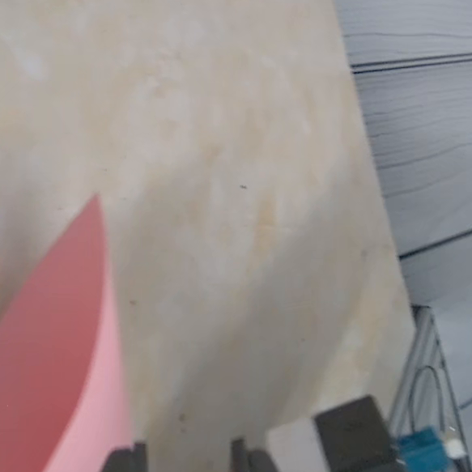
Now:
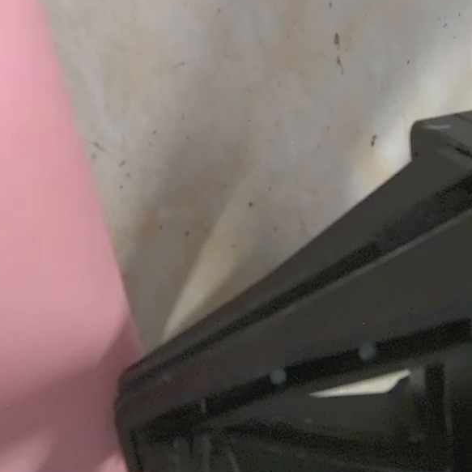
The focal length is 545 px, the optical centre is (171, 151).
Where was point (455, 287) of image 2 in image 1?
out of view
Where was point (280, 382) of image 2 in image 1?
out of view
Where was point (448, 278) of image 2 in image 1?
out of view
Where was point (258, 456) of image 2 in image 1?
out of view
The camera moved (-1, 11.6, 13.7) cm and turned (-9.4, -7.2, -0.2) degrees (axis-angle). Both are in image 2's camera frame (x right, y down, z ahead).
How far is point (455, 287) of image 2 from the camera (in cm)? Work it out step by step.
In image 1: out of view, so can't triangulate
Estimated depth: about 7.5 cm
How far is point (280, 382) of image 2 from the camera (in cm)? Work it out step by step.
In image 1: out of view, so can't triangulate
Estimated depth: about 8.7 cm
